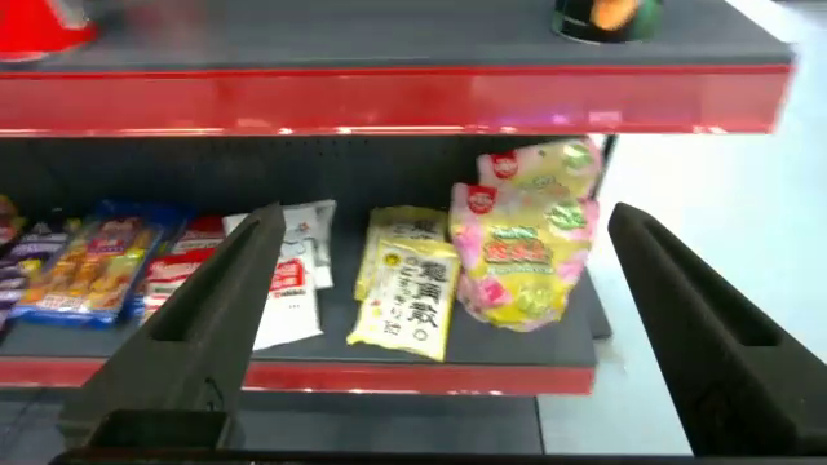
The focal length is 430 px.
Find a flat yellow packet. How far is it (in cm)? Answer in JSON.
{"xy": [407, 284], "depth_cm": 62.7}
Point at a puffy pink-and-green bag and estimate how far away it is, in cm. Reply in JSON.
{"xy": [525, 246], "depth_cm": 51.8}
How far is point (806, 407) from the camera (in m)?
0.066
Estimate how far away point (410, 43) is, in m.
0.274
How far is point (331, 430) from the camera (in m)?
0.902
